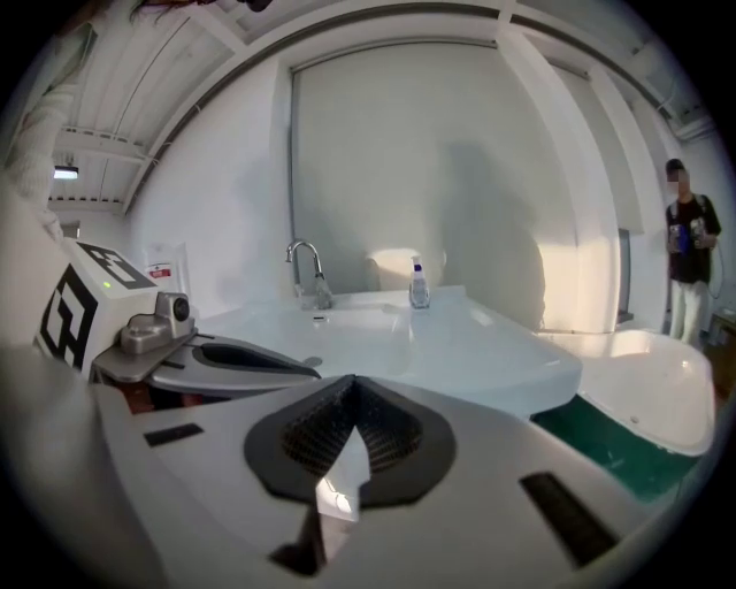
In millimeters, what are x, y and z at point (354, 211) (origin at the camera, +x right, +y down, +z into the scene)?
(-41, -372, 738)

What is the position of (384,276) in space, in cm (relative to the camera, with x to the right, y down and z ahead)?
(9.2, -7.4, 75.7)

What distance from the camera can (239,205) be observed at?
70.8 centimetres

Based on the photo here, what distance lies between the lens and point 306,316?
1.892ft

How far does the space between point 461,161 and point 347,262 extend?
69.9 centimetres

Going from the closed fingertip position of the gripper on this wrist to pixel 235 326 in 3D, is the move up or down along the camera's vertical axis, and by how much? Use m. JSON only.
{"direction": "down", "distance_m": 0.064}

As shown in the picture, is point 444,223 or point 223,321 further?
point 444,223

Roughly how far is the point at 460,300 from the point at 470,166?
0.617m

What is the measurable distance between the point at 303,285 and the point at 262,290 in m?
0.195

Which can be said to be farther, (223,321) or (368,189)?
(368,189)

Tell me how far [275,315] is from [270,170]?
0.668 meters

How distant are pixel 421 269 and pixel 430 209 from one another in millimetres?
348

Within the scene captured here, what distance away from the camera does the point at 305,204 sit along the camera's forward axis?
2.570 feet

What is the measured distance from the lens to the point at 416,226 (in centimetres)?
69.4

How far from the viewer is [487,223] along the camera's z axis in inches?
24.67

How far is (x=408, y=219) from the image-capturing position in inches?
27.43

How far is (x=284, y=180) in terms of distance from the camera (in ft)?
2.469

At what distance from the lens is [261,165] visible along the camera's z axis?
25.51 inches

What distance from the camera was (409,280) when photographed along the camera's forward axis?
735mm

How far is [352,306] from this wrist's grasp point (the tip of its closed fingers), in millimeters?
493

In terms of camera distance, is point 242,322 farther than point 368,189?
No

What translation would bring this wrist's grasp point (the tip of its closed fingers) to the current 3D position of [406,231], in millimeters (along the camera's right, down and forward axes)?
(189, -317, 601)

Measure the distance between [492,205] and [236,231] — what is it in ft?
3.976

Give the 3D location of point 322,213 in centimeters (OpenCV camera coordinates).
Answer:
(-19.6, -38.1, 77.1)

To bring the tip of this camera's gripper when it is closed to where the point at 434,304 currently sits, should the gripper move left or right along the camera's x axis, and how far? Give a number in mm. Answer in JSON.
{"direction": "right", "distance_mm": 230}
